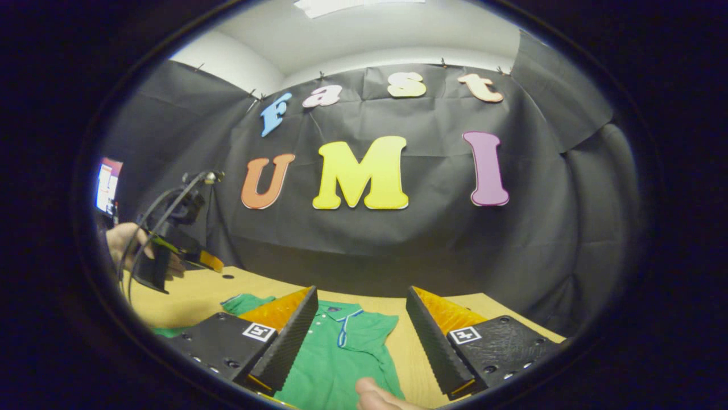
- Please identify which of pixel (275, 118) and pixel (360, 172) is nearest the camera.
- pixel (360, 172)
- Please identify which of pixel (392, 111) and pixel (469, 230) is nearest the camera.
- pixel (469, 230)
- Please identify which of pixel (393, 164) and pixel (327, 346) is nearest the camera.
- pixel (327, 346)
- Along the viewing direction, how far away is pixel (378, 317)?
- 16.4 inches
